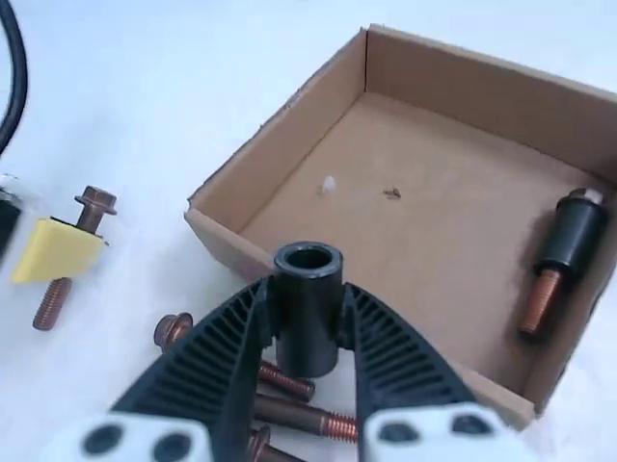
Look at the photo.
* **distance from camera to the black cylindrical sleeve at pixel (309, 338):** 123 mm.
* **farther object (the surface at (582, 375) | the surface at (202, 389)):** The surface at (582, 375).
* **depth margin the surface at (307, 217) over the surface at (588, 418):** 67 mm.
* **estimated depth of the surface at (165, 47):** 365 mm.
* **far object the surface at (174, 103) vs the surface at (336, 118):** The surface at (174, 103).
